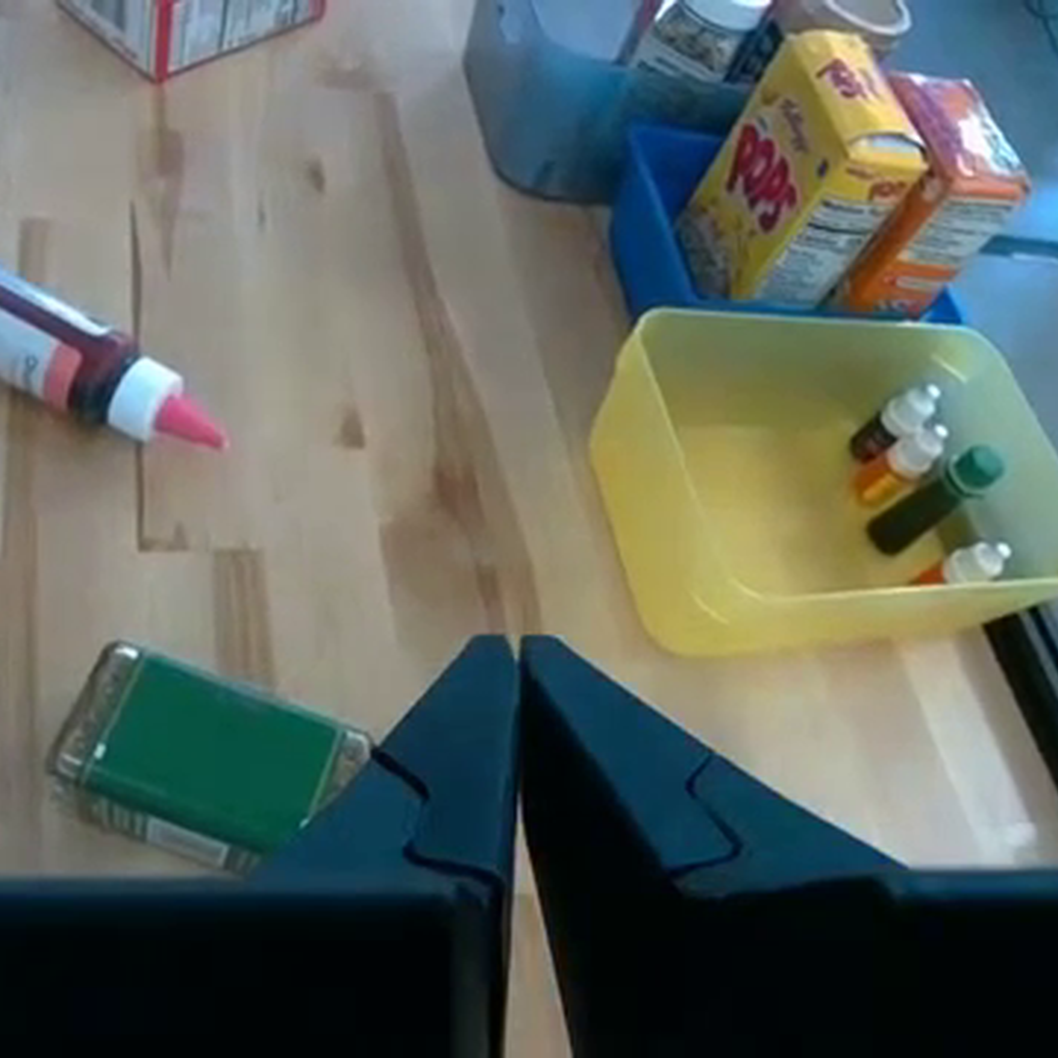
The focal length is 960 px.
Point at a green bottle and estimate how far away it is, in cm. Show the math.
Location: (210, 762)
Edges: (173, 849), (236, 682)
Apparent size = √((236 - 173)² + (849 - 682)²) = 178 px
True size ≈ 4.8 cm
Distance = focal length × true size / apparent size = 960 × 4.8 / 178 = 25.9 cm
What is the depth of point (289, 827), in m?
0.259
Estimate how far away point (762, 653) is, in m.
0.382
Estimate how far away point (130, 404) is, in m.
0.329
